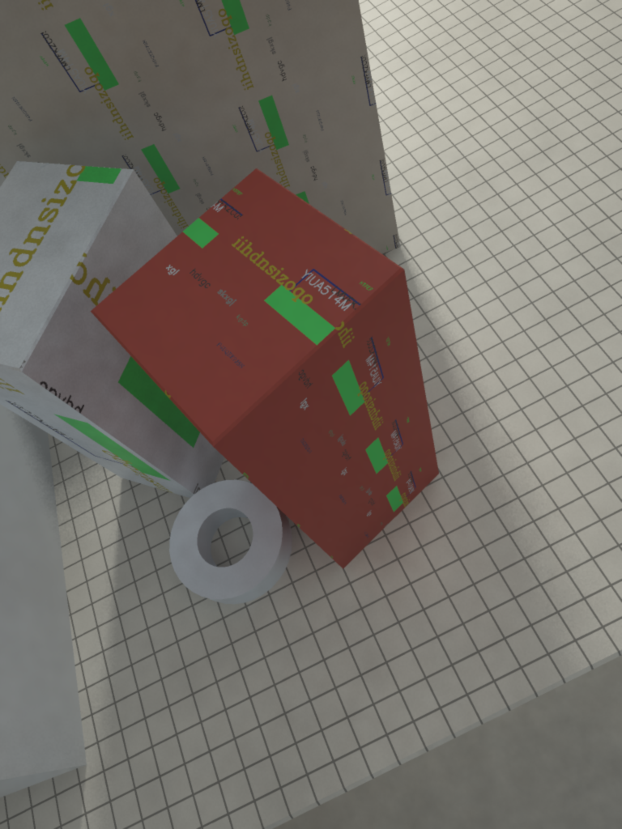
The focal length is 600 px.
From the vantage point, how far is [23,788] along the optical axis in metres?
0.309

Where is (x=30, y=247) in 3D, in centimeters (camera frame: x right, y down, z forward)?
(-11.0, -6.6, 23.5)

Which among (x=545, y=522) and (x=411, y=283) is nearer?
(x=545, y=522)

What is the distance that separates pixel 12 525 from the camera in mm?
328

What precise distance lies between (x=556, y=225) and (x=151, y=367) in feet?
0.986

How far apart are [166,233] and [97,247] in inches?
1.74

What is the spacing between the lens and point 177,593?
1.097 feet

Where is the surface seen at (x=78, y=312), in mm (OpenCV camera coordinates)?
(-89, -39, 228)

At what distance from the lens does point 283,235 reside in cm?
18.4

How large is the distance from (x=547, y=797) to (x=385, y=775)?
0.698ft

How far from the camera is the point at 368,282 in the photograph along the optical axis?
16.9cm

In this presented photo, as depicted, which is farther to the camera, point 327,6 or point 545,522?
point 545,522

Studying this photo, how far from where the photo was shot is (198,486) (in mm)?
339

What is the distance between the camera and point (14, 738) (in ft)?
0.882

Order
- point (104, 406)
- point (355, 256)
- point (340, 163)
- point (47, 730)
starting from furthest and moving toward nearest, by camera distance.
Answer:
1. point (340, 163)
2. point (47, 730)
3. point (104, 406)
4. point (355, 256)

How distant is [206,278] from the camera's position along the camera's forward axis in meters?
0.185

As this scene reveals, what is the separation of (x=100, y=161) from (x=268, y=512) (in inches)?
7.65
